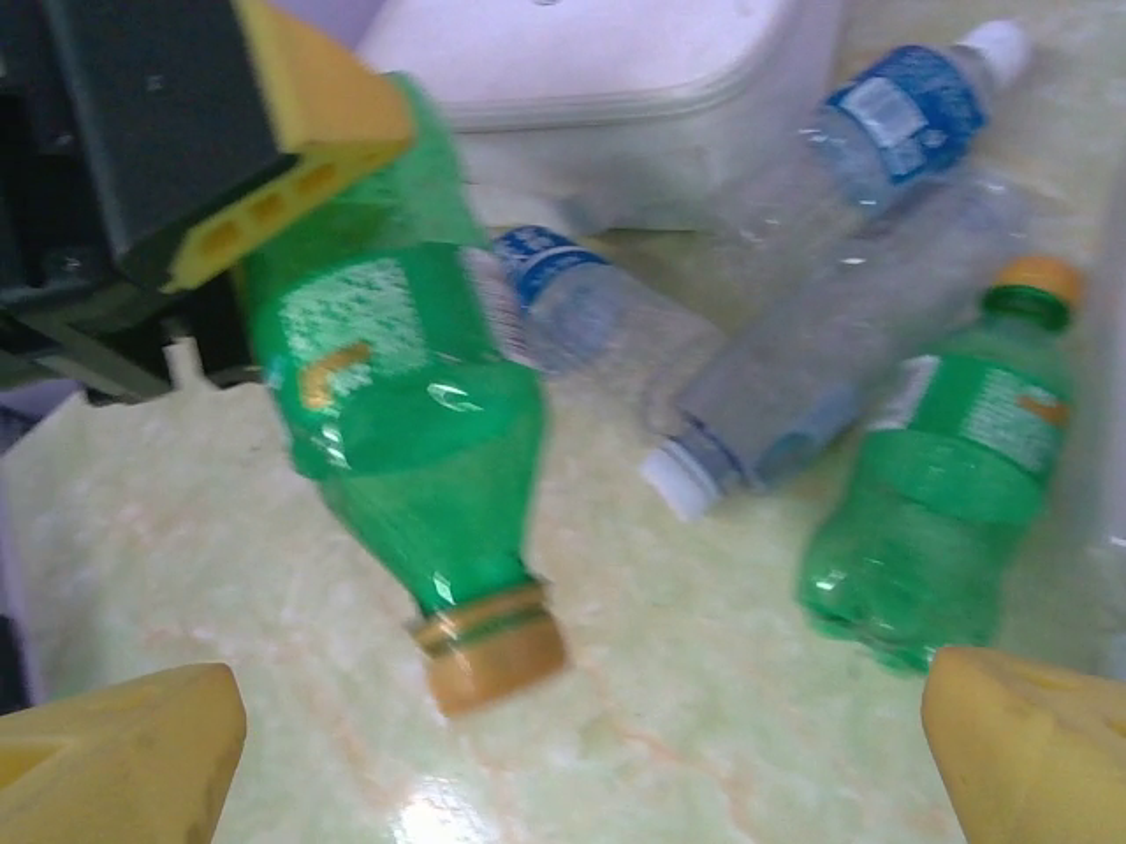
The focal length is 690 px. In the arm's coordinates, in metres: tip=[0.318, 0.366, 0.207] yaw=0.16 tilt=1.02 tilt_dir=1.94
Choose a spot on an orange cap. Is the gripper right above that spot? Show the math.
Orange cap: pixel (493, 651)
Where the gripper would land: (751, 779)
Error right in the picture ~ -0.030 m
Error up in the picture ~ 0.016 m
Picture right, in the arm's axes = (cos(yaw), sin(yaw)) = (cos(0.16), sin(0.16)) = (0.987, 0.159)
Picture up, in the arm's axes = (-sin(yaw), cos(yaw)) = (-0.159, 0.987)
Move = error right * picture right + error up * picture up = -0.030 * (0.987, 0.159) + 0.016 * (-0.159, 0.987) = (-0.032, 0.011) m
Goal = tip + move = (0.318, 0.366) + (-0.032, 0.011) = (0.286, 0.377) m
Length of the move = sqrt((-0.032)**2 + 0.011**2) = 0.034 m
Lined up (within 0.02 m)? 0.034 >= 0.02, so no
